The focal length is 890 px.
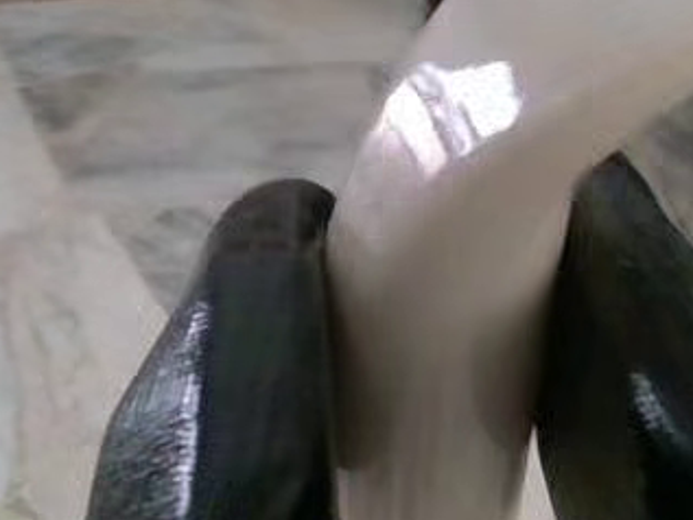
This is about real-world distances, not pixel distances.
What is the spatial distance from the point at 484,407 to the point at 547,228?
2.0cm

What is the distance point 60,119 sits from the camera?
124.1 cm

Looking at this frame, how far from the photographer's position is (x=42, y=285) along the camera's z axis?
1026 millimetres

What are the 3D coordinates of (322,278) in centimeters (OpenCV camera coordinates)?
(-0.2, 0.1, 7.6)

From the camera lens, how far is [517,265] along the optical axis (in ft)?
0.22

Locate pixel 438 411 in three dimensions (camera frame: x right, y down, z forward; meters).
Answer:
(0.008, 0.013, 0.078)

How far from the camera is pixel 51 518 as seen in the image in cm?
83.7

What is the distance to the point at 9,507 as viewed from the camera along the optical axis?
839 mm

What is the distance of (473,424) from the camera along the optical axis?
81 mm

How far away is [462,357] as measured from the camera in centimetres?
7.4

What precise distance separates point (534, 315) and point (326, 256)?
1.8cm

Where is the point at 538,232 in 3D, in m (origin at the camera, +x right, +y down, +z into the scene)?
(0.015, -0.002, 0.067)

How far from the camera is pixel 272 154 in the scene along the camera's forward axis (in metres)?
1.25

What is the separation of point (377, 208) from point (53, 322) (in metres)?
0.98

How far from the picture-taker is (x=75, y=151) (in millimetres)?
1197
